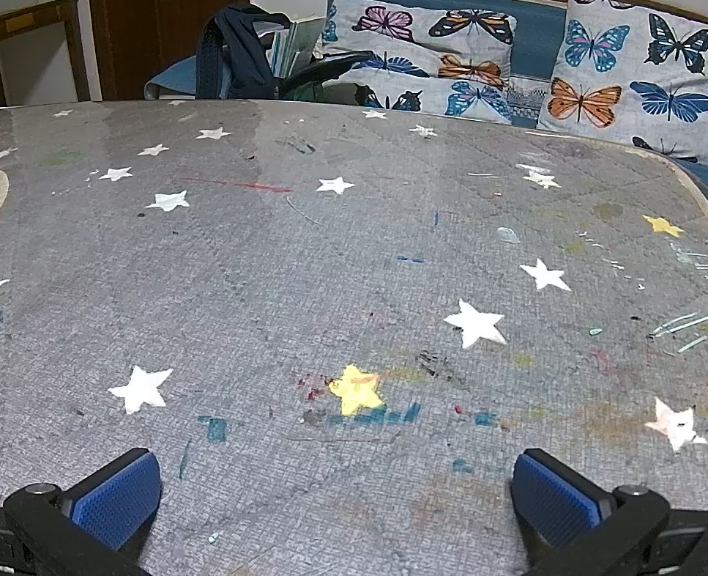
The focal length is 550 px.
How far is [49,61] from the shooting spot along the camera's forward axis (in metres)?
2.336

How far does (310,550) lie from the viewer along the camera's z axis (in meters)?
0.139

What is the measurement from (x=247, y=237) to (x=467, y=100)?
1.394 m

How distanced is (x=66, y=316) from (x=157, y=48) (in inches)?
105.75

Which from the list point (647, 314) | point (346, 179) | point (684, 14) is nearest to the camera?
point (647, 314)

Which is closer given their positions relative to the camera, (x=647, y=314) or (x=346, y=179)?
(x=647, y=314)

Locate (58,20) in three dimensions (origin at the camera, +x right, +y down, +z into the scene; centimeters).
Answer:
(-136.9, -129.1, 206.8)

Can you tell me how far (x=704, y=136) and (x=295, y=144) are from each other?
1.478 m

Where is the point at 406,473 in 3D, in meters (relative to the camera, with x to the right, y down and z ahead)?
(0.017, 0.058, 0.163)

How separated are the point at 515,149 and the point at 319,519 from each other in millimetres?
345

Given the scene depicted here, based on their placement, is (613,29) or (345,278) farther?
(613,29)

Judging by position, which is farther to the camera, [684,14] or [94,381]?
[684,14]

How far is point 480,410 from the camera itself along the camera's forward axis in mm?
185

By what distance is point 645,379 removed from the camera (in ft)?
0.647

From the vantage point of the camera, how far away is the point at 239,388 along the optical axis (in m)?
0.192

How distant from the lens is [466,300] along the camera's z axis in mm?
240

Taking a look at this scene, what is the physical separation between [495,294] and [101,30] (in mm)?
2635

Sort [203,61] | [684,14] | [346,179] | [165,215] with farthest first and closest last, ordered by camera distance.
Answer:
[684,14] → [203,61] → [346,179] → [165,215]

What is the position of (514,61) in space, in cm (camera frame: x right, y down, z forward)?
(51.2, -72.8, 157.9)

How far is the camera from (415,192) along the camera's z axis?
0.334 meters

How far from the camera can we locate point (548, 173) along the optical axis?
371 mm

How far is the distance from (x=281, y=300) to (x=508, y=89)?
1578 mm

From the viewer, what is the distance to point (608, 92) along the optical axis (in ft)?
4.635
